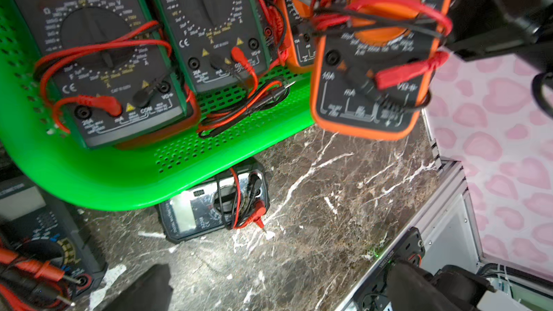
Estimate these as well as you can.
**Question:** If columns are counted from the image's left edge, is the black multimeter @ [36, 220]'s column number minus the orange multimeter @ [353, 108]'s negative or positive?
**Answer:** negative

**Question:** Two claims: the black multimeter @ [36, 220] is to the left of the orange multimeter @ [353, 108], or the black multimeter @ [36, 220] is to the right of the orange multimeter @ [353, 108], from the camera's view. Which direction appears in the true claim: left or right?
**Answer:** left

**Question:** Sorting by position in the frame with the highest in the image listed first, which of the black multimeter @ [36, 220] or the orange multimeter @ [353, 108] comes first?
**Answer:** the orange multimeter

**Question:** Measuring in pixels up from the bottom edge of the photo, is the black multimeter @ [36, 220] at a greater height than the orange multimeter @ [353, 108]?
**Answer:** no

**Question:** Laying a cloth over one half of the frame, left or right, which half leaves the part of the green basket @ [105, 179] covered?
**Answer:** left

